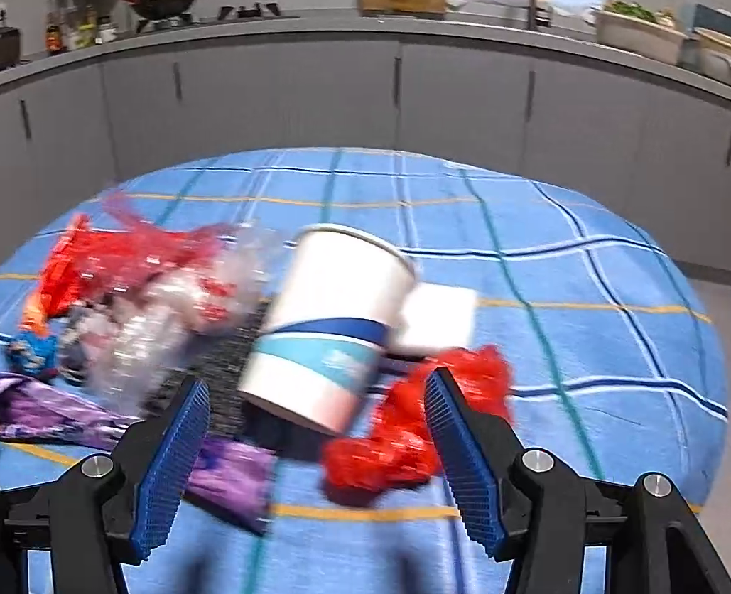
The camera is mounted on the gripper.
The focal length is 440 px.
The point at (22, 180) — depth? 1.180 metres
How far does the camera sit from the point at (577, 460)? 0.189 metres
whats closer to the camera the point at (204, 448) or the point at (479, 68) the point at (204, 448)
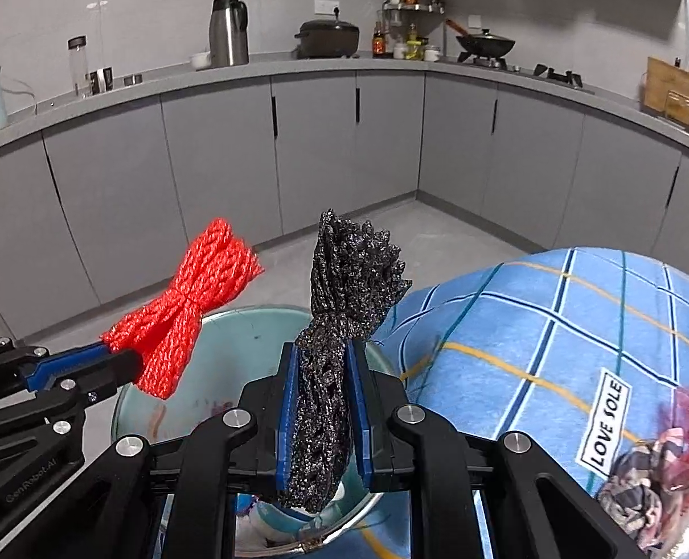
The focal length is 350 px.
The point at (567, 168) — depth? 1.153 metres
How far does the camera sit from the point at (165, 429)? 0.273 metres
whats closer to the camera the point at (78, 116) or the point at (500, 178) the point at (78, 116)
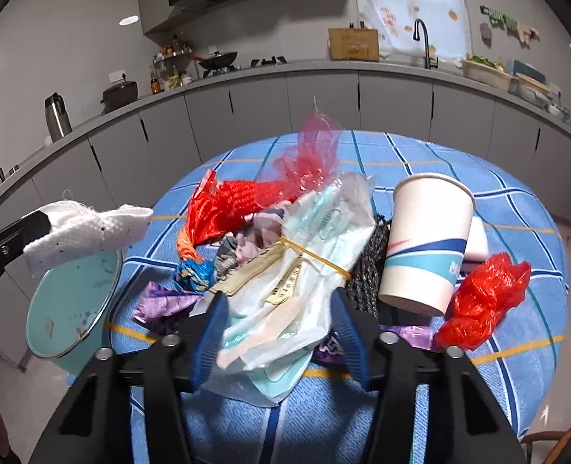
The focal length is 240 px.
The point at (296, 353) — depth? 0.107 metres
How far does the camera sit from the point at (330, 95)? 1.186 metres
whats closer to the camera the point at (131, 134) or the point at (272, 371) the point at (272, 371)
